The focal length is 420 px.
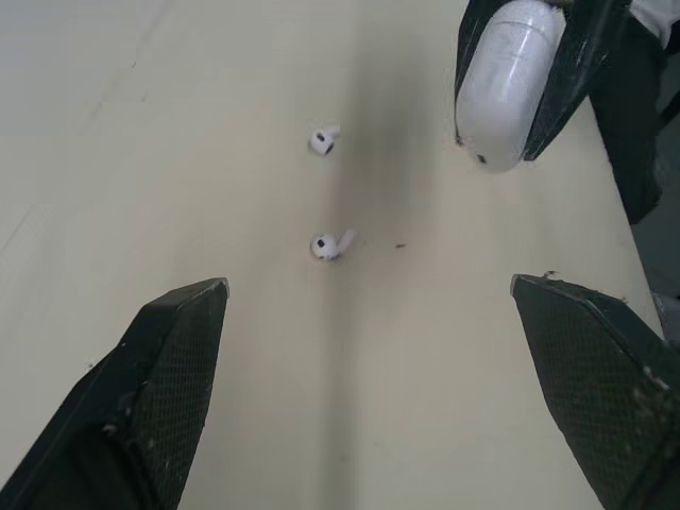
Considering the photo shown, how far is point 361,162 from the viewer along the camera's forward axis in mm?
293

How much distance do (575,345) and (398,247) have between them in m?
0.184

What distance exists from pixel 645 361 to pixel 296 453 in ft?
0.541

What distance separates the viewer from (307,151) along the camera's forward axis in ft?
0.964

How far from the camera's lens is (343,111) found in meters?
0.320

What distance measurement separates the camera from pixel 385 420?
205 mm

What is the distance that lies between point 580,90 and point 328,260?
16.1 cm

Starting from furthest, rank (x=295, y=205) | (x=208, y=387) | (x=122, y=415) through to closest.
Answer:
(x=295, y=205) > (x=208, y=387) > (x=122, y=415)

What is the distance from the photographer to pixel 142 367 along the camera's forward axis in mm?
63

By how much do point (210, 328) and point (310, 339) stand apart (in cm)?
13.9

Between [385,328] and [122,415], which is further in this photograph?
[385,328]

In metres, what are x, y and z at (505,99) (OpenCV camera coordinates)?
(0.041, -0.040, 0.106)

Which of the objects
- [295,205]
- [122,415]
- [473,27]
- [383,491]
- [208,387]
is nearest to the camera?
[122,415]

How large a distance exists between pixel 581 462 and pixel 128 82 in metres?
0.365

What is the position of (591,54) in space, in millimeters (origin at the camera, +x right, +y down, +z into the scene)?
(67, -55, 112)

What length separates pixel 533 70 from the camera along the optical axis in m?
0.107

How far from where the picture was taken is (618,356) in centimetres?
6.4

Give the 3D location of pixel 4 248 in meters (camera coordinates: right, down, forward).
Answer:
(-0.192, -0.005, 0.234)

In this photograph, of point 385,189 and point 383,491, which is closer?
point 383,491

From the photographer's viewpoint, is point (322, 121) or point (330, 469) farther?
point (322, 121)

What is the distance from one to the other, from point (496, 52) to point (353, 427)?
0.169 metres

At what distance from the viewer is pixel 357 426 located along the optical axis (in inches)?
7.96

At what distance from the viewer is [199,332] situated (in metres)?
0.081
